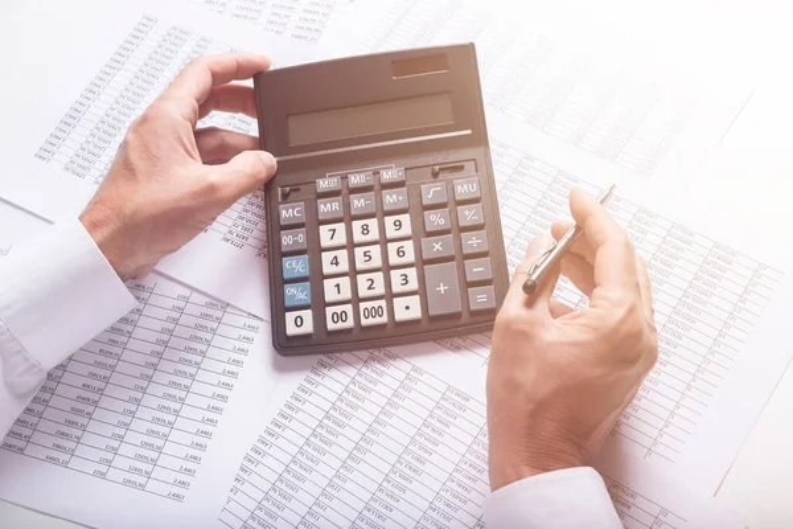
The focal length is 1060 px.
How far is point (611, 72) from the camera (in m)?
0.819
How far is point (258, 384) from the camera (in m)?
0.752
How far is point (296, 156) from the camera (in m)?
0.774
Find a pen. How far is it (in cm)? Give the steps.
Location: (557, 251)
Opposite edges: (524, 291), (616, 184)
Apparent size = √((616 − 524)² + (291 − 184)²) = 141 px
Actual size ≈ 9.0 cm
Distance = focal length × actual size ÷ apparent size = 1060 × 9.0 ÷ 141 = 67.7 cm
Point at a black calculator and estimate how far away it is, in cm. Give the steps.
Location: (381, 203)
Opposite edges: (378, 54), (381, 345)
Apparent size = √((381 − 378)² + (345 − 54)²) = 291 px
Actual size ≈ 20.8 cm
Distance = focal length × actual size ÷ apparent size = 1060 × 20.8 ÷ 291 = 75.8 cm
